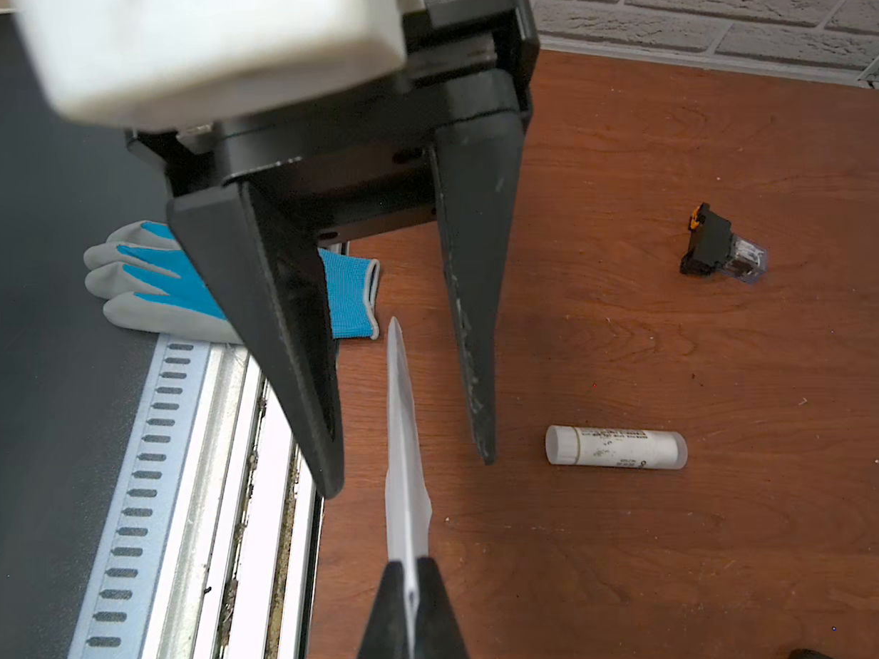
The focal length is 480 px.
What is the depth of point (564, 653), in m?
0.305
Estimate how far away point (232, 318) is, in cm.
11.7
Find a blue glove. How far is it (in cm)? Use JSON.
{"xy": [145, 277], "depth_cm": 36.0}
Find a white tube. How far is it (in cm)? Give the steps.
Pixel: (577, 446)
Edge pixels: (546, 444), (687, 451)
Apparent size = √((687 - 546)² + (451 - 444)²) = 141 px
True size ≈ 10.4 cm
Distance = focal length · true size / apparent size = 480 · 10.4 / 141 = 35.4 cm
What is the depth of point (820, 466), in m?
0.380
